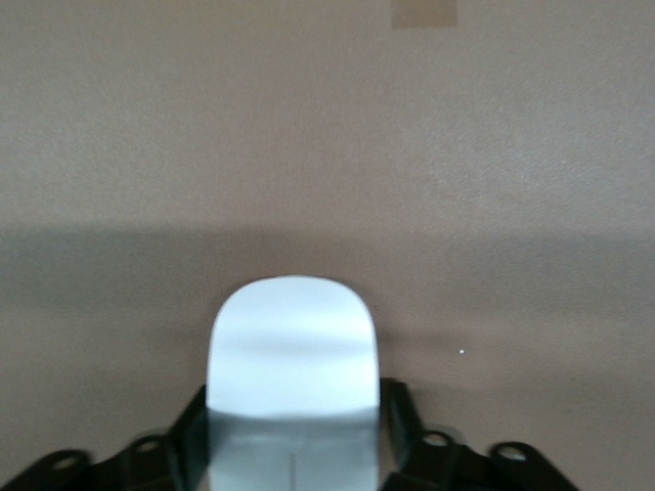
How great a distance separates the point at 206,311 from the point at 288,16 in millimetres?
108

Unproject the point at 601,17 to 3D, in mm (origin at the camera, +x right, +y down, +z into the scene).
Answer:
(95, -81, 138)

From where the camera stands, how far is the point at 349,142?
14.1cm

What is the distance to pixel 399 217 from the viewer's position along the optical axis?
144 mm

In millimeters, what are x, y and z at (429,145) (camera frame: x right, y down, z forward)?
(35, -37, 142)

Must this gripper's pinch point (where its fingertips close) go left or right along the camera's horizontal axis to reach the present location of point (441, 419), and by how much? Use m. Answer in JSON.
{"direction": "right", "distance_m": 0.053}

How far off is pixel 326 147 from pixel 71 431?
144 millimetres

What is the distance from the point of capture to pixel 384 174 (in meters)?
0.142

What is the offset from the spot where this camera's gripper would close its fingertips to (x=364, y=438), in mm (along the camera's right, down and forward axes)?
(22, 2, -30)

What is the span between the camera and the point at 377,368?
5.41 inches

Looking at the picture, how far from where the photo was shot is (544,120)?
0.142 meters

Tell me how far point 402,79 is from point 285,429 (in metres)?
0.127

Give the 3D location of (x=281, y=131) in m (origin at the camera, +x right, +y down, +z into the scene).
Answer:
(-0.017, -0.042, 0.140)

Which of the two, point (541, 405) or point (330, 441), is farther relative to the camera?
point (541, 405)

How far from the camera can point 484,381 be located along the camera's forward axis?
5.97 inches

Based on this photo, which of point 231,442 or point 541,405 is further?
point 541,405

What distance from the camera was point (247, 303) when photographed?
0.138 metres

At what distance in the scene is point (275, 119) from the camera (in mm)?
139

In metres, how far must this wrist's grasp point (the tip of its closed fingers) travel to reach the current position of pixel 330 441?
0.033

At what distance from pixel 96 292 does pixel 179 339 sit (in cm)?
3.5

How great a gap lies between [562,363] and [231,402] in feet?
0.408

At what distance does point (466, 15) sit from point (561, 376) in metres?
0.138

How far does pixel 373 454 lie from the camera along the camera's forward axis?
0.442 ft
